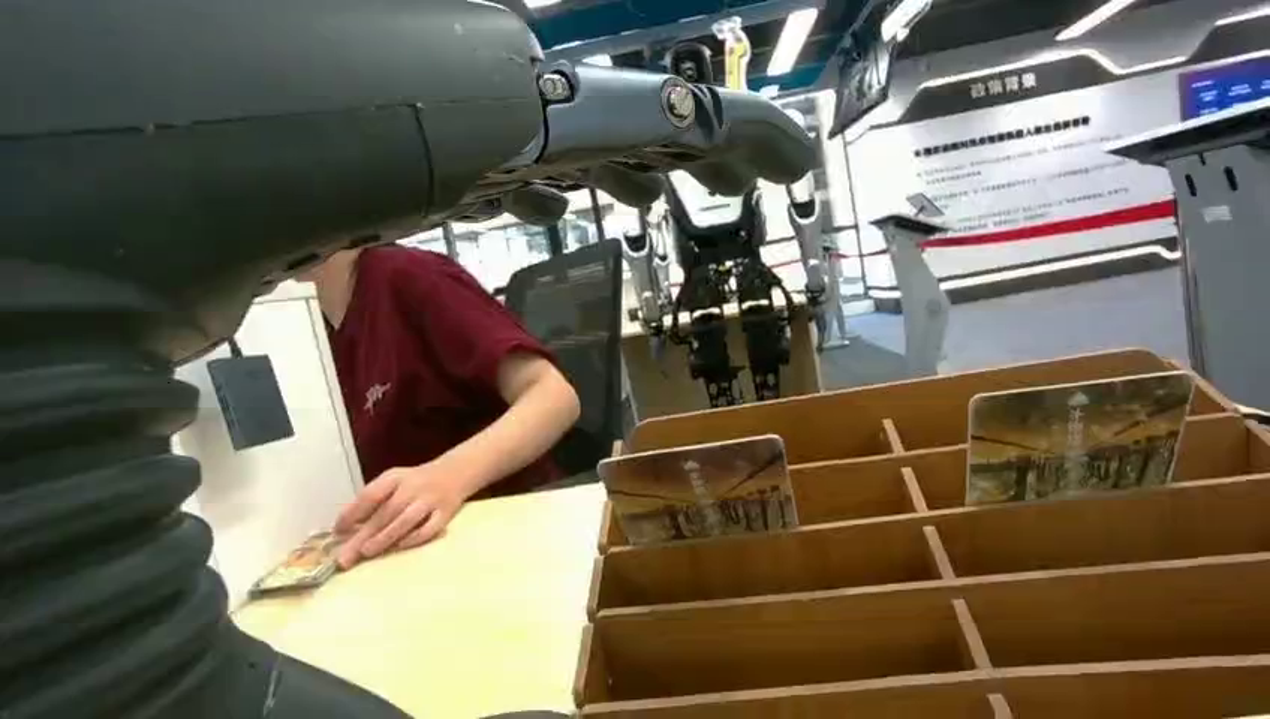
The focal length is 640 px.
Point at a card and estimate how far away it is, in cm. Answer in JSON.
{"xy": [707, 490], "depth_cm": 18.4}
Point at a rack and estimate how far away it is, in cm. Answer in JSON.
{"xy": [923, 607], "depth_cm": 16.4}
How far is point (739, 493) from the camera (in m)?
0.184
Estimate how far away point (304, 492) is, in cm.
59.2
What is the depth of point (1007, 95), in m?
4.142
